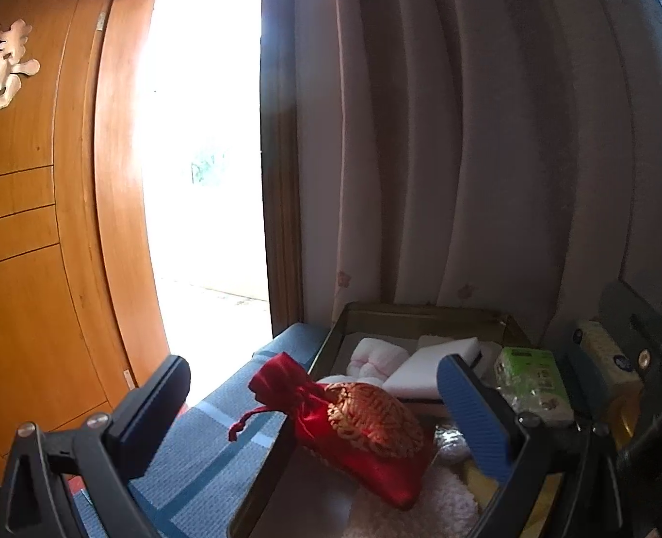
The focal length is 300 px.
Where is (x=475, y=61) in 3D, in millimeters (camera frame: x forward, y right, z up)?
(192, 130, 182)

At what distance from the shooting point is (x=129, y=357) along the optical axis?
859 millimetres

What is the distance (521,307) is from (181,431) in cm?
35.4

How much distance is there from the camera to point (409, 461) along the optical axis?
0.115 meters

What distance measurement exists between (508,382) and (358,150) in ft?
0.765

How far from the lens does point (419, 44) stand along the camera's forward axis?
20.7 cm

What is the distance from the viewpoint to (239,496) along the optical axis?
0.140 meters

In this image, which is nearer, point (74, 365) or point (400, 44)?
point (400, 44)

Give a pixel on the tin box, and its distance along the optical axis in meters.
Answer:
(418, 316), 0.315 meters

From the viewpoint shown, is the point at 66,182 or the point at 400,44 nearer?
the point at 400,44

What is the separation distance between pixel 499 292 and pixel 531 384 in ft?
0.491

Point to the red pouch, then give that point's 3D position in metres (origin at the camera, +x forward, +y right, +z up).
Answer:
(360,430), at (0.124, 0.015, -0.075)

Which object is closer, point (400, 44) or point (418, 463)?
point (418, 463)

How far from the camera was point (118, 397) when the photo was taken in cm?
79.0

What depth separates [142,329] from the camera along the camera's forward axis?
92.1cm

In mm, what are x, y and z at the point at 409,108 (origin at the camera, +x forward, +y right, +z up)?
(235, 72, 144)

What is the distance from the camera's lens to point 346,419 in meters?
0.131

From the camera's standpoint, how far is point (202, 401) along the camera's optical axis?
23.1 cm

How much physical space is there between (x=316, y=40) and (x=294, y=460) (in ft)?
1.448
